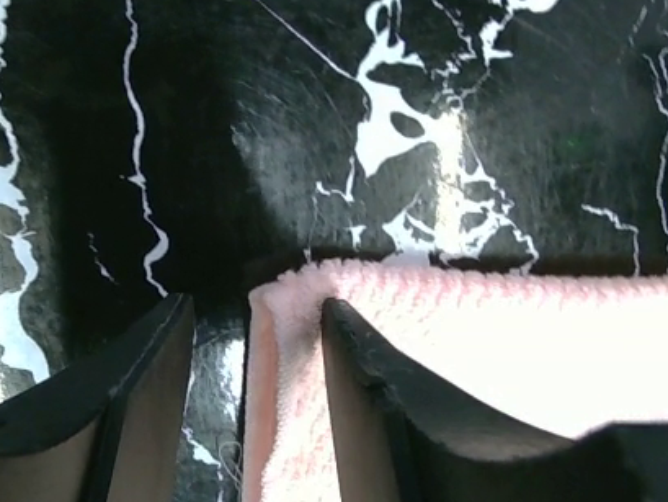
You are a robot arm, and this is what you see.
hmm, the towel at [572, 354]... left of my hand or right?
Answer: Right
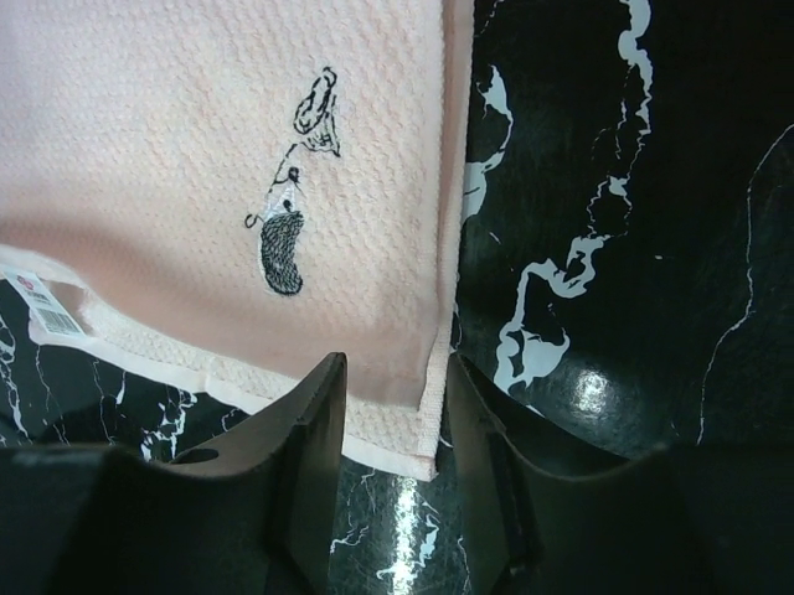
hmm, the towel at [232, 174]... left of my hand or right?
Answer: Left
